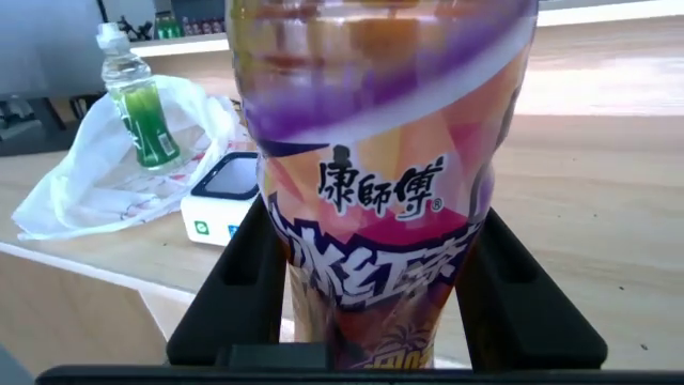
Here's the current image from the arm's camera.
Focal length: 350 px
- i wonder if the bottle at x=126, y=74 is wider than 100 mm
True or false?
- false
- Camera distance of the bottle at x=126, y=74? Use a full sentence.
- The distance from the camera to the bottle at x=126, y=74 is 507 mm.
